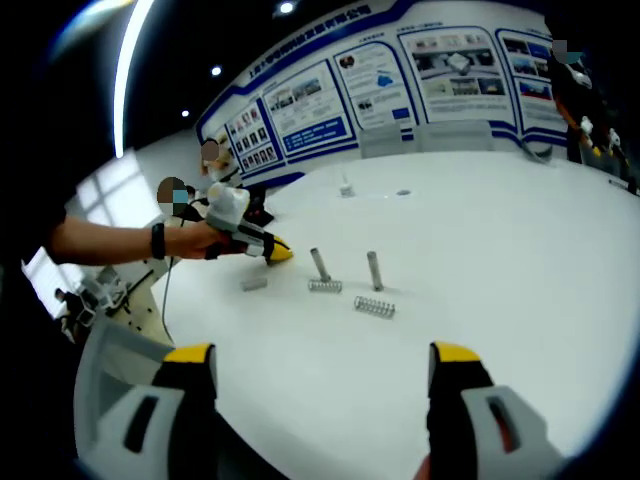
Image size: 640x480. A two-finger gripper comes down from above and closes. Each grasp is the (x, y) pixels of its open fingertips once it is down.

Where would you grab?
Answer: [[239, 298], [270, 273]]

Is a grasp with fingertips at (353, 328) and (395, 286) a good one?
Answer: No

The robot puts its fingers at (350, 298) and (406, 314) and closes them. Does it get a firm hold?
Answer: Yes

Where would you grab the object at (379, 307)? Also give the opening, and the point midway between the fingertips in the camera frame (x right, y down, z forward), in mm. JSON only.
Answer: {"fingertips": [[370, 318], [378, 299]], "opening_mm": 31, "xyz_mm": [62, 73, 243]}

